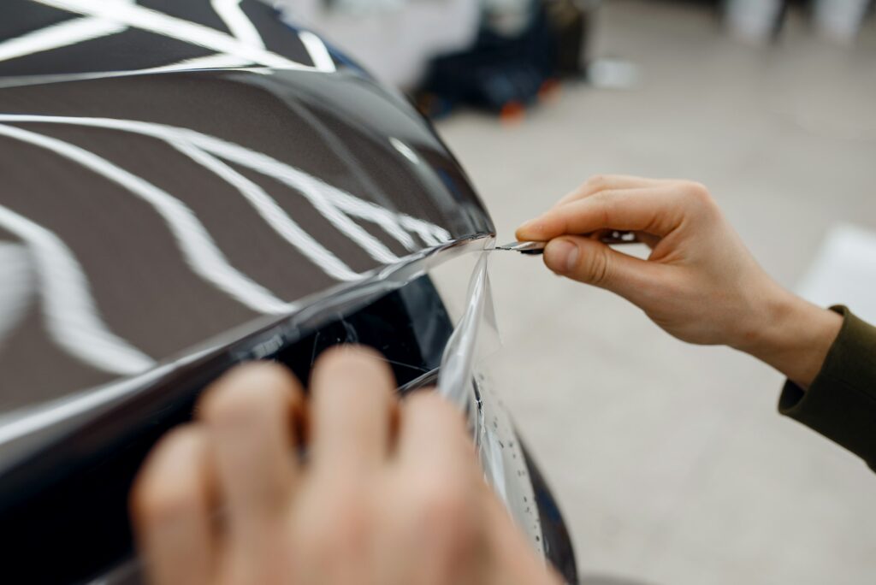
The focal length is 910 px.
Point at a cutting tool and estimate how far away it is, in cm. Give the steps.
Pixel: (541, 245)
Opposite edges: (496, 249), (637, 239)
Size in pixels = √((637 - 496)² + (249 - 239)²) = 141 px
Physical size ≈ 7.2 cm
Distance from the camera = focal length × physical size / size in pixels = 910 × 7.2 / 141 = 46.5 cm
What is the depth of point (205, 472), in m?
0.230
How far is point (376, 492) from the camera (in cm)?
22.6
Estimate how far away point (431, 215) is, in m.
0.319
